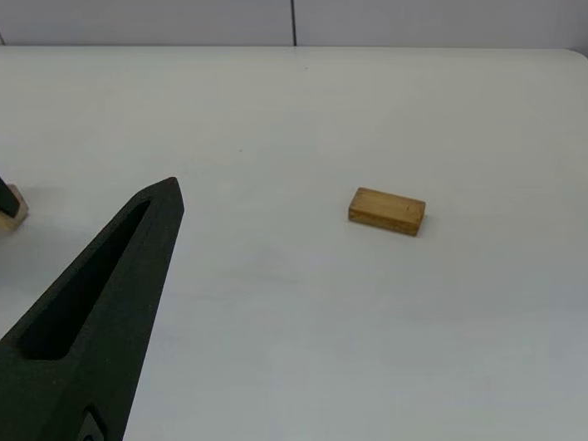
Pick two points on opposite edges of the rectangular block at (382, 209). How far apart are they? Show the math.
Actual span ≈ 5.9 cm
Endpoints: (351, 202), (422, 219)
Span in the image = √((422 - 351)² + (219 - 202)²) = 73 px
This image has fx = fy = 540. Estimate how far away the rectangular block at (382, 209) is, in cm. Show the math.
Depth = focal length · actual span / span in the image = 540 · 5.9 / 73 = 43.6 cm
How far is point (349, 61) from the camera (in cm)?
66.6
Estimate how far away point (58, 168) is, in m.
0.503
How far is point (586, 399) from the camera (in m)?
0.316
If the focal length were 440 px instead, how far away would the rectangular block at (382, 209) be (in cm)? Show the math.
Depth = focal length · actual span / span in the image = 440 · 5.9 / 73 = 35.6 cm
